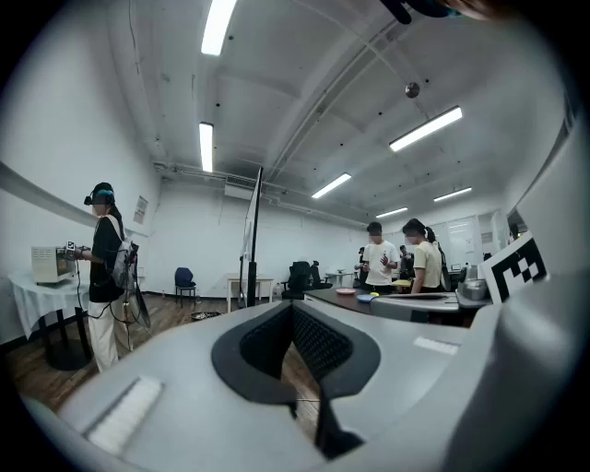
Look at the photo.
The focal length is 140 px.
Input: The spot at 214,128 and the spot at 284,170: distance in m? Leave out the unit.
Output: 2.01
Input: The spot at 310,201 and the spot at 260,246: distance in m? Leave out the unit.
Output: 2.45
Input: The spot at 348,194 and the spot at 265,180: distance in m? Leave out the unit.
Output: 3.23
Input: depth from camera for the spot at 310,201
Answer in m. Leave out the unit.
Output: 5.04
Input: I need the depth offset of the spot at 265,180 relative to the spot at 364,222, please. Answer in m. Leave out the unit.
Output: -2.75
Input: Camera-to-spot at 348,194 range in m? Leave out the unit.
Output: 5.06
